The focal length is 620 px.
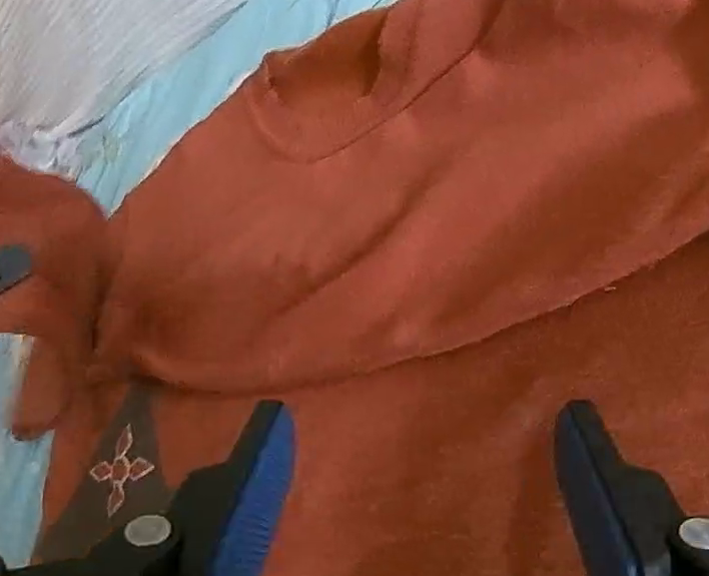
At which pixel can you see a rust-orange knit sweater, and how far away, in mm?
(530,237), 216 mm

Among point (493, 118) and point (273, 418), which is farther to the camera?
point (493, 118)

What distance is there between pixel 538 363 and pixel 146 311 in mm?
247

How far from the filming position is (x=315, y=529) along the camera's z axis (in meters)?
0.228

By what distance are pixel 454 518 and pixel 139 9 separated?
0.568 metres

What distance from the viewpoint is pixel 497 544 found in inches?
6.75

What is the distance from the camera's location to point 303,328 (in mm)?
272

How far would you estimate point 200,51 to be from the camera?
554mm

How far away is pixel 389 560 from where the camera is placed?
0.199 metres

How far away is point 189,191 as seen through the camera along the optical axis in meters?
0.405

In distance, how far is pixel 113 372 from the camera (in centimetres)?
36.5

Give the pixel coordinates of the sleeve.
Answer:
(39, 237)

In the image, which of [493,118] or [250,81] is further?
[250,81]

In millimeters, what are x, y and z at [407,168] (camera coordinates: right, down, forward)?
(25, -58, 295)

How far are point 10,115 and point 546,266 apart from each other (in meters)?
0.764

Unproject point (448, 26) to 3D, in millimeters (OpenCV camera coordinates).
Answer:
(47, -138, 302)

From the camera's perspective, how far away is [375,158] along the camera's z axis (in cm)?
31.6

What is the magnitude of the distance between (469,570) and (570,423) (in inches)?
3.76

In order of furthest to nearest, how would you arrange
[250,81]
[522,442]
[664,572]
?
[250,81]
[522,442]
[664,572]
